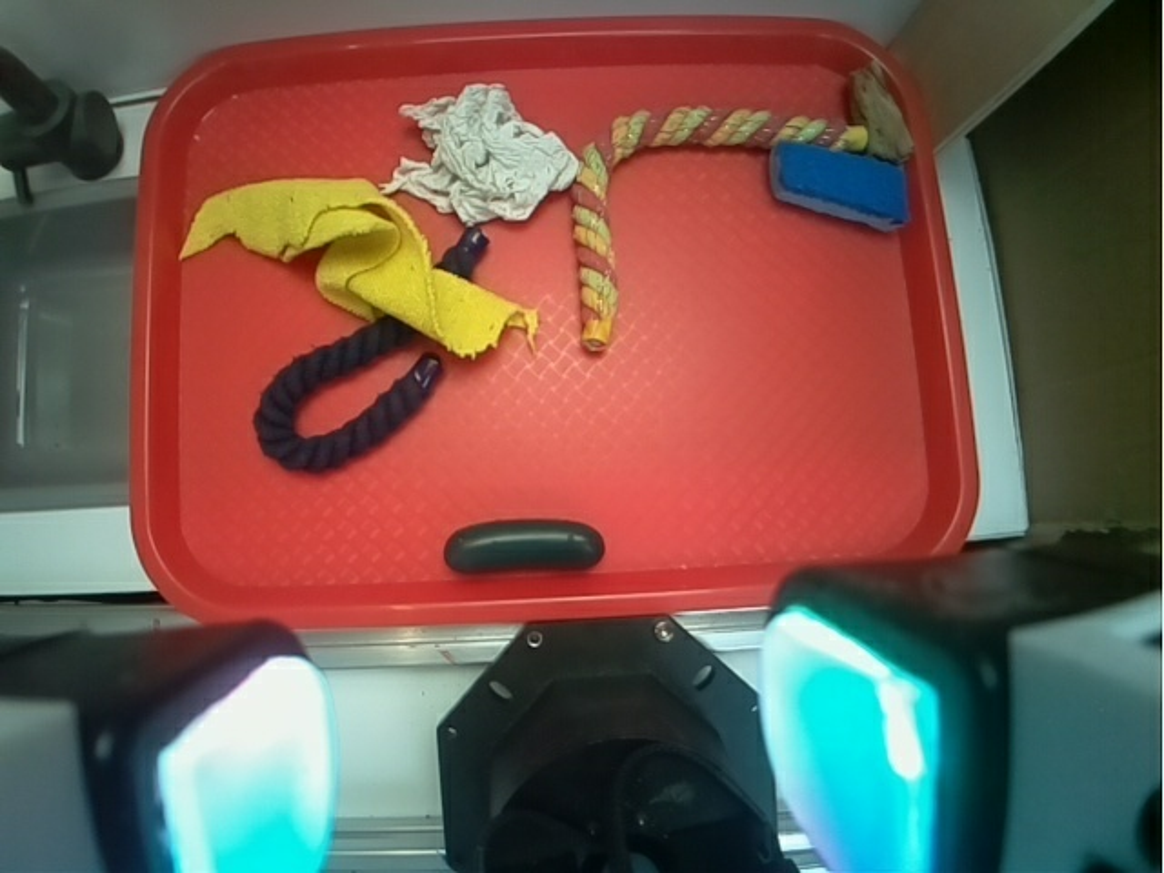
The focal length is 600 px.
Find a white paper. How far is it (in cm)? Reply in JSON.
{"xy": [486, 153], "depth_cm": 30.1}
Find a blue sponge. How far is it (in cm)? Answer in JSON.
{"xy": [835, 184], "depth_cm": 29.7}
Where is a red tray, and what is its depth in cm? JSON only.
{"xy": [781, 455], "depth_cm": 29.8}
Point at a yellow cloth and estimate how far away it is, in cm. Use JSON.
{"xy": [373, 266], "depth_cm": 27.6}
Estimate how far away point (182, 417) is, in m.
0.301
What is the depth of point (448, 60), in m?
0.314
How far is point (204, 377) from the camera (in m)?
0.303
